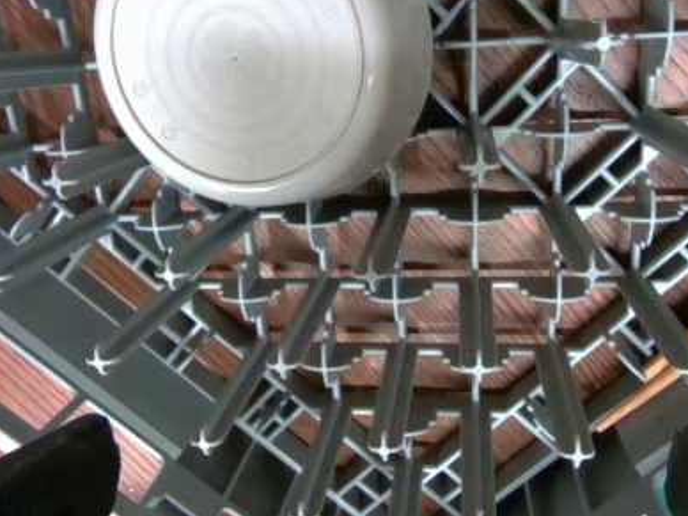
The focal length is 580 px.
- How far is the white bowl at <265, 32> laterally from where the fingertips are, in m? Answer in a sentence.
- Lining my fingers up with the white bowl at <265, 32> takes a sideways move of 0.039 m to the left.
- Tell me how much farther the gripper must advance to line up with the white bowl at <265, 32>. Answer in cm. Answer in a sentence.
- Moving straight along its axis, the tool tip reaches the level of the white bowl at <265, 32> after 11.3 cm.
